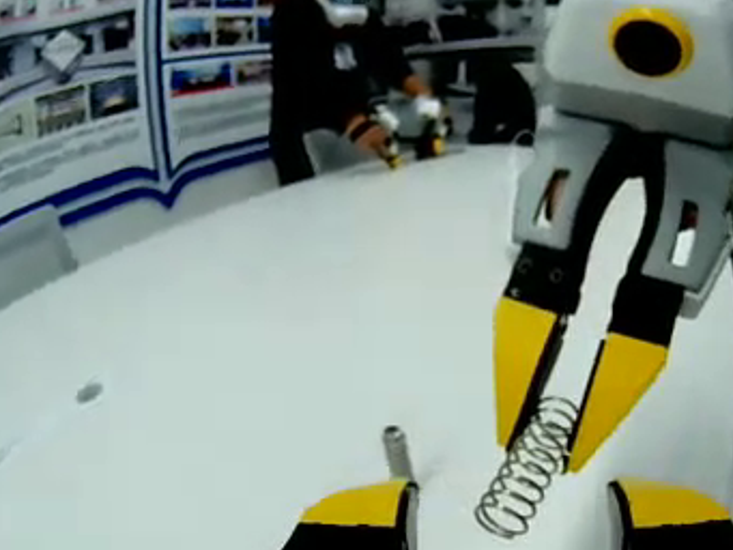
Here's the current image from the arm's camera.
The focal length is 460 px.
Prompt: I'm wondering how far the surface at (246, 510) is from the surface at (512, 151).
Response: 59.8 inches.

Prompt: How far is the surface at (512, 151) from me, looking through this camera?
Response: 60.6 inches.

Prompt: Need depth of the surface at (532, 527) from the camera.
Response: 9.5 inches.

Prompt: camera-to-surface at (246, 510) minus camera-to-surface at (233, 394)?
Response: -5.3 inches.

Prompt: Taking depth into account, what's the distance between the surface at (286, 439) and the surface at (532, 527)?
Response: 8.2 inches.

